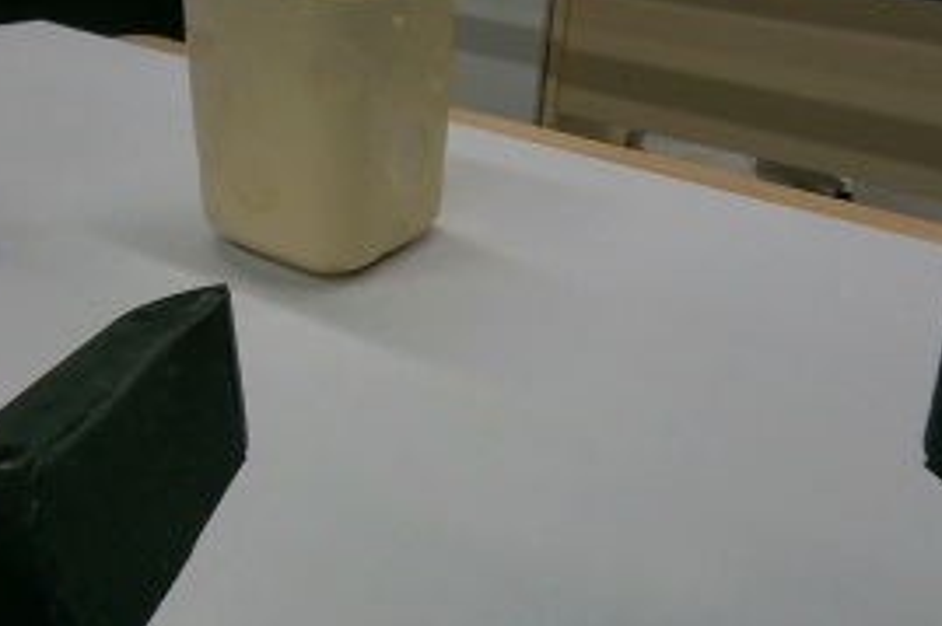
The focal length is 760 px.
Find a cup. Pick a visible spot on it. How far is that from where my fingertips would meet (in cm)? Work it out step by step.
Where the fingertips would meet: at (577, 313), depth ≈ 11.2 cm
Cup: at (320, 33), depth ≈ 24.8 cm
Forward = object depth - fingertip depth = 24.8 - 11.2 = 13.6 cm
Right of the fingertips ≈ -7.3 cm
Down from the fingertips ≈ -8.4 cm
Distance = √(forward² + right² + down²) = √(13.6² + (-7.3)² + (-8.4)²) = 17.6 cm
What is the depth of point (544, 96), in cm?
157.8
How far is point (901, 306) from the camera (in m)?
0.33
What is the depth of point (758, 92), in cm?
140.3
